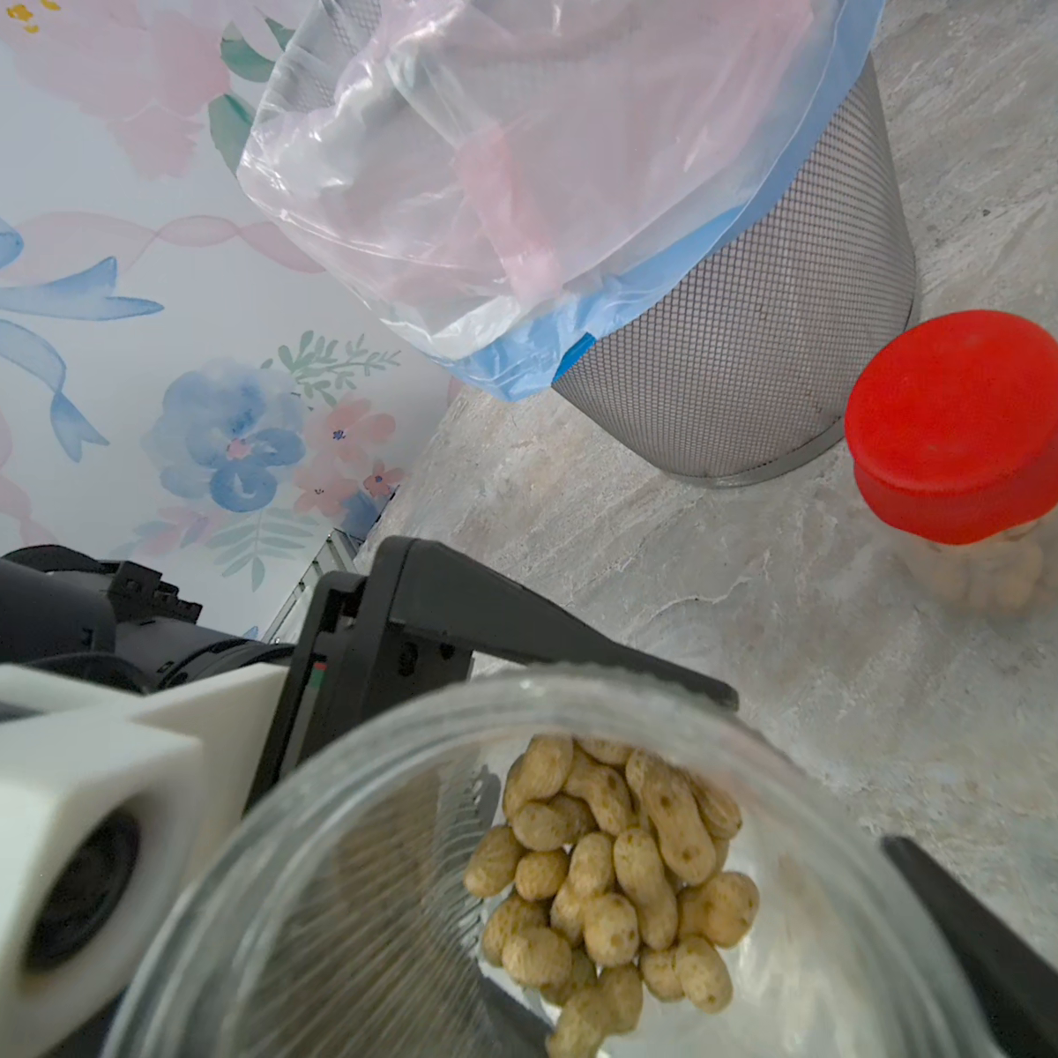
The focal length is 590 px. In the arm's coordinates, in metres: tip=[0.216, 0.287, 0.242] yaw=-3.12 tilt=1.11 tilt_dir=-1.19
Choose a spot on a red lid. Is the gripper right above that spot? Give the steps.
Red lid: at (966, 409)
Spot straight below the gripper: (727, 876)
Offset right in the picture ≈ 0.070 m
Offset up in the picture ≈ 0.125 m
Picture right, in the arm's axes = (cos(yaw), sin(yaw)) = (cos(-3.12), sin(-3.12)) = (-1.000, -0.022)
Picture up, in the arm's axes = (-sin(yaw), cos(yaw)) = (0.022, -1.000)
Move = offset right × picture right + offset up × picture up = 0.070 × (-1.000, -0.022) + 0.125 × (0.022, -1.000) = (-0.067, -0.127) m
Target = tip + move = (0.216, 0.287) + (-0.067, -0.127) = (0.149, 0.160) m
Distance to move = √((-0.067)² + (-0.127)²) = 0.144 m
Lined up (within 0.02 m)? 0.144 ≥ 0.02, so no
